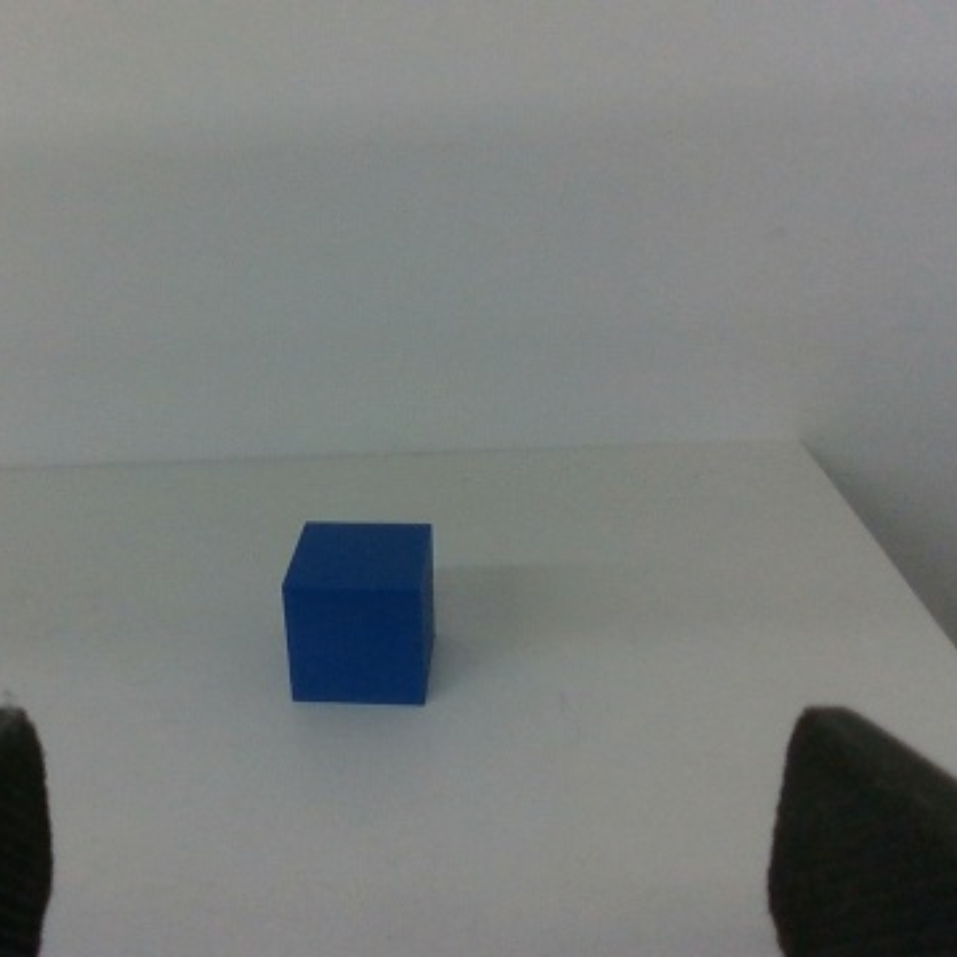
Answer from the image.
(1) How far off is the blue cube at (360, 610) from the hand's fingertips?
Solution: About 12.1 inches.
